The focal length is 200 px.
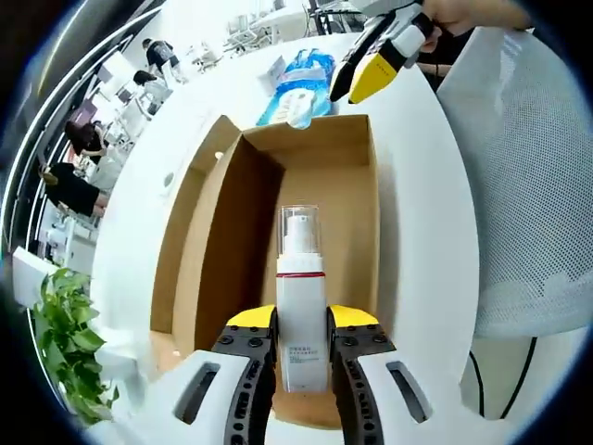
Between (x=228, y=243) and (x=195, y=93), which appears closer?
(x=228, y=243)

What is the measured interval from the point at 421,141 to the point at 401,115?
6.6 centimetres

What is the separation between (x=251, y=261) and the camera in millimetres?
236

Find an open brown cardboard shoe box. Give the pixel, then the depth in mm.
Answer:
(343,213), 240 mm

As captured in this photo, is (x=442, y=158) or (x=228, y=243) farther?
(x=442, y=158)

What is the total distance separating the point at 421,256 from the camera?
0.20 meters

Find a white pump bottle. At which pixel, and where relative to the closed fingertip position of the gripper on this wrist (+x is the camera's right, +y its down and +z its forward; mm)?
(301, 315), offset (1, 0, -29)

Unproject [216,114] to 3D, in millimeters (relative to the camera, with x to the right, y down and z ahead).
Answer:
(-236, -287, 435)

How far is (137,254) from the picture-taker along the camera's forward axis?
1.126ft

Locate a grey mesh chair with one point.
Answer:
[528, 185]

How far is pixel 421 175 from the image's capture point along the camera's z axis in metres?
0.23

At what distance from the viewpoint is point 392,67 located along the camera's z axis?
106 mm

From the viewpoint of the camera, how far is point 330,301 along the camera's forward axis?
20.7 centimetres

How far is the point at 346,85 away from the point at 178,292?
34.3cm

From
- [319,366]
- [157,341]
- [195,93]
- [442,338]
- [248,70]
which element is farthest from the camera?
[195,93]

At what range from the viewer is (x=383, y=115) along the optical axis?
28.3 centimetres

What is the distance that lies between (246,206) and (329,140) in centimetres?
12.6

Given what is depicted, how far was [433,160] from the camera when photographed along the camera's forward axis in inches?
9.10

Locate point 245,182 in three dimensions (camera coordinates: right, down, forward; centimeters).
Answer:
(-7.1, -4.7, 22.8)

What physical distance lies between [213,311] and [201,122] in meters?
0.50
